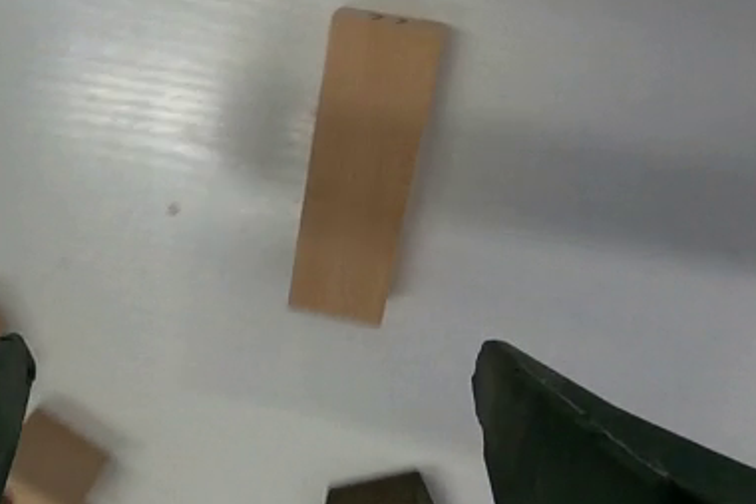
**If this image were a map with north pointing up, which of the longer light tan wood block @ 382,66 or the long tan wooden block @ 58,465 would lie further north?**
the longer light tan wood block

**Swinging the camera left or right: which one points it more away from the long tan wooden block @ 58,465?**
right

**Looking from the camera, where would a wedge on the long tan wooden block @ 58,465 stop it from drifting sideways into the longer light tan wood block @ 382,66, right or left?**
right

